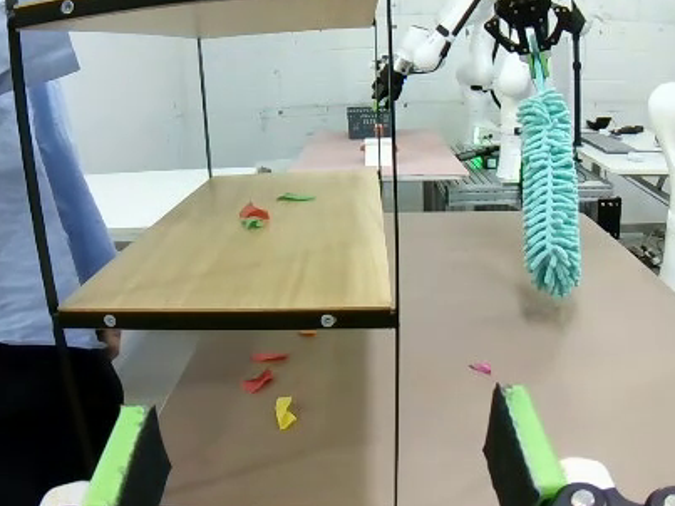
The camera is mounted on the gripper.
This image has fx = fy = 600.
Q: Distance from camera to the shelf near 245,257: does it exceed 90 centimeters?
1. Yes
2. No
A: 2. No
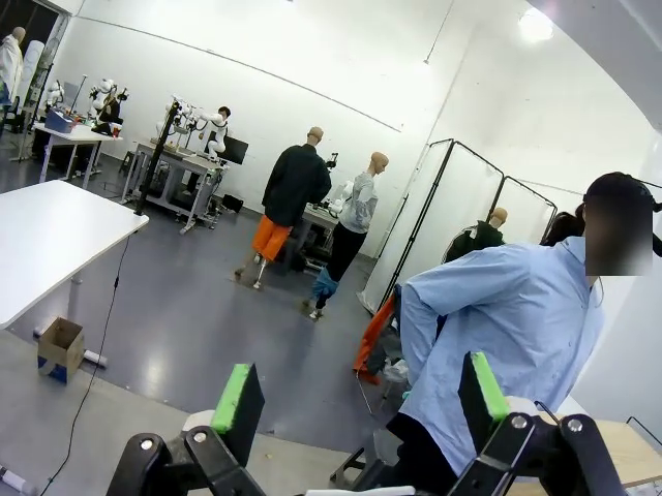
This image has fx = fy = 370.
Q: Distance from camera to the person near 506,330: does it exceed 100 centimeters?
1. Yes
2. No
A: 2. No
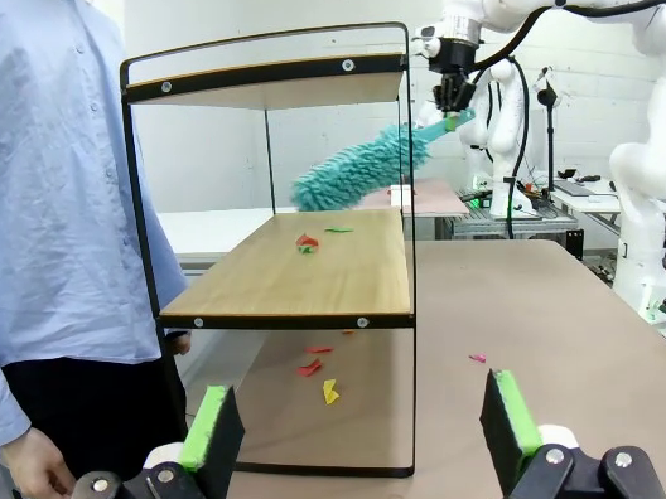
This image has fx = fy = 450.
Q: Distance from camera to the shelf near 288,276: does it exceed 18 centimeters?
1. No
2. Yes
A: 2. Yes
